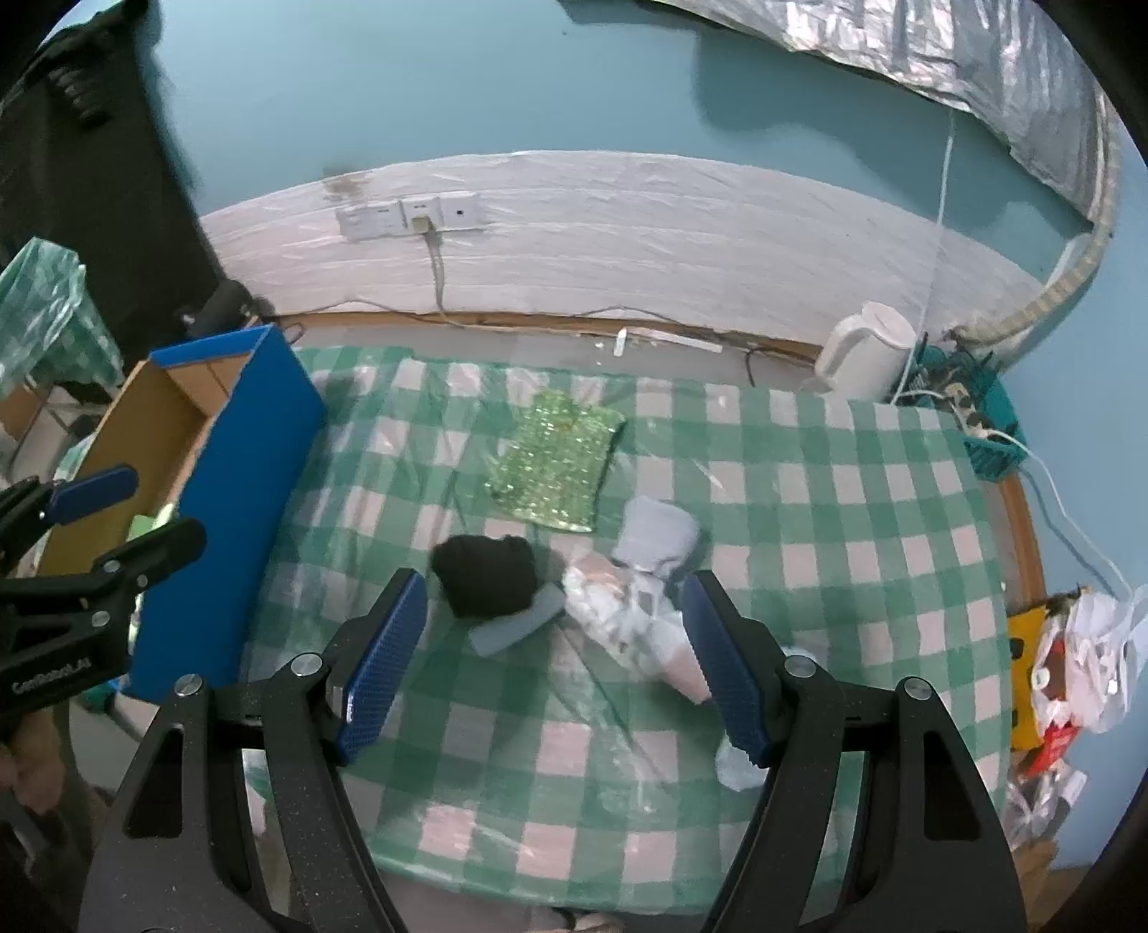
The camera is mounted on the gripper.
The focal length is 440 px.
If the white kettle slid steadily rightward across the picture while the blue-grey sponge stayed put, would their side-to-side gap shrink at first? no
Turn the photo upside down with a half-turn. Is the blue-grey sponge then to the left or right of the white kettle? right
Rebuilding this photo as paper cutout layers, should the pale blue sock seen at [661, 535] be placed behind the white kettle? no
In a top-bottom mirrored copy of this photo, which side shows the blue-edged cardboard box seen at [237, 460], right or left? left
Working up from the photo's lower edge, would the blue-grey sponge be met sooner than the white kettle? yes
